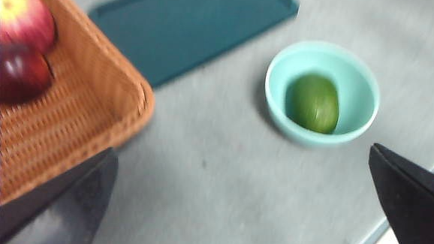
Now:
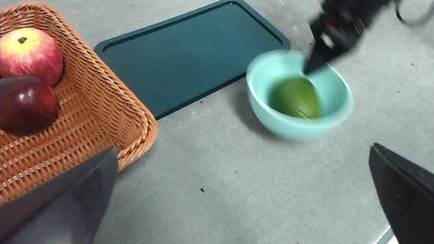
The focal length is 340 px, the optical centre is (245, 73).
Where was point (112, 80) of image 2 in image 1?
[105, 49]
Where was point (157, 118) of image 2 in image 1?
[155, 85]
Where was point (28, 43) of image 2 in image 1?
[15, 8]
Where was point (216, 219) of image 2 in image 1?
[218, 195]
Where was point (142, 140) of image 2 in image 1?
[138, 113]
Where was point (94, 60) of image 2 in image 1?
[86, 26]
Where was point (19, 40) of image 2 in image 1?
[5, 5]
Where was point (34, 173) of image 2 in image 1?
[29, 146]
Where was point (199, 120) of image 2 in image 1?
[201, 90]
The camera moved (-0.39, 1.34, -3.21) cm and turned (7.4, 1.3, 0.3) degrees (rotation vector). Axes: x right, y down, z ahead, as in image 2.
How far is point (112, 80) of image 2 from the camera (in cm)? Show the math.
Same point in image 1: (105, 49)
Lens distortion: small
Without the rotation = (105, 49) rotated by (-7.4, -1.3, -0.3) degrees = (96, 94)
Parallax in x = 96 - 112 = -16 px
Pixels from centre = 96 - 245 = -149 px
Depth = (focal length * move right - pixels from centre * move ahead) / parallax = (340 * (-0.39) - (-149) * (-3.21)) / (-16) = (-132.6 - 478.29) / (-16) = -610.89 / (-16) = 38.2 cm
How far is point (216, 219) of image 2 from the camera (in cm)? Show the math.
Same point in image 1: (218, 195)
Lens distortion: small
Without the rotation = (218, 195) rotated by (-7.4, -1.3, -0.3) degrees = (209, 248)
Parallax in y = 248 - 219 = 29 px
Pixels from centre = 248 - 73 = 175 px
Depth = (focal length * move down - pixels from centre * move ahead) / parallax = (340 * 1.34 - 175 * (-3.21)) / 29 = (455.6 - (-561.75)) / 29 = 1017.35 / 29 = 35.1 cm
